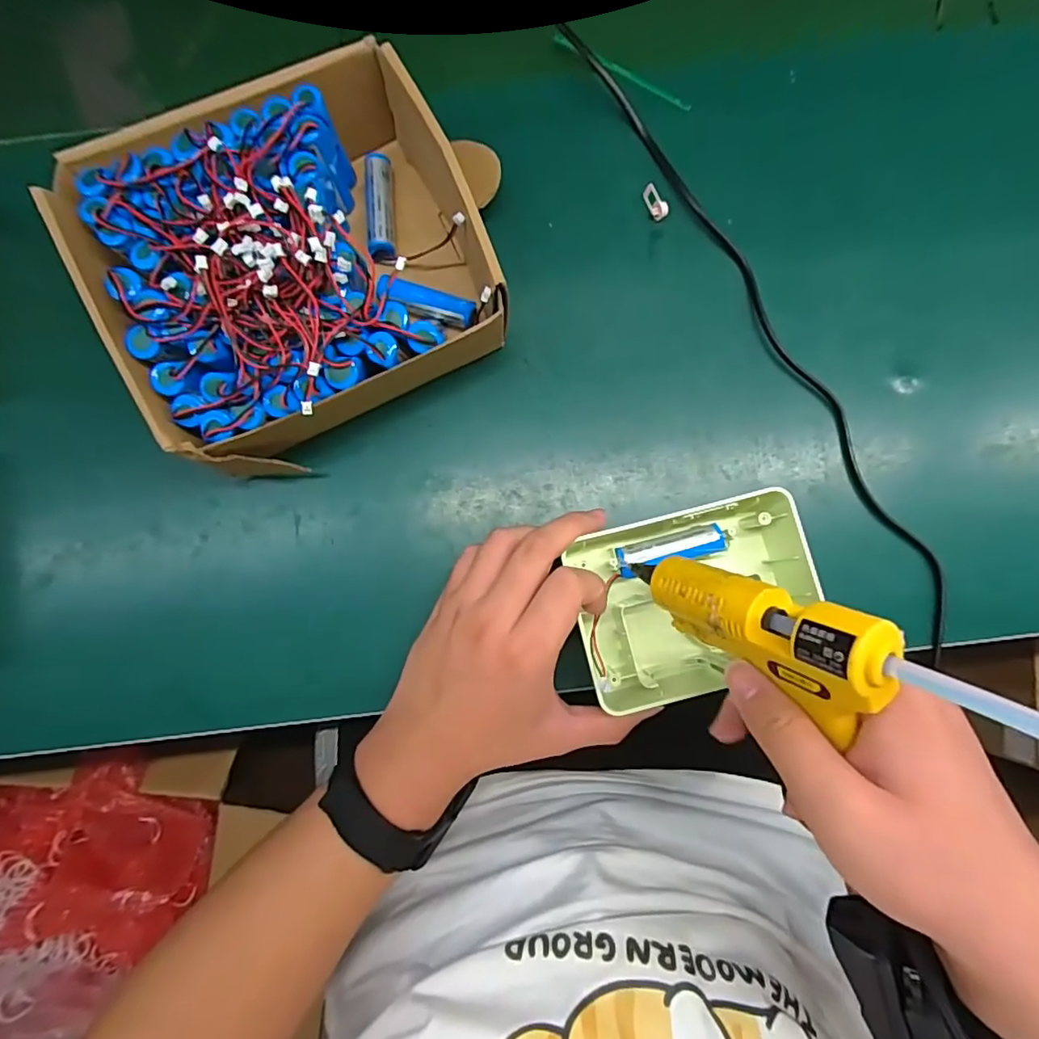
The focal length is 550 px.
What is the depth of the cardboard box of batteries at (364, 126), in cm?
34.1
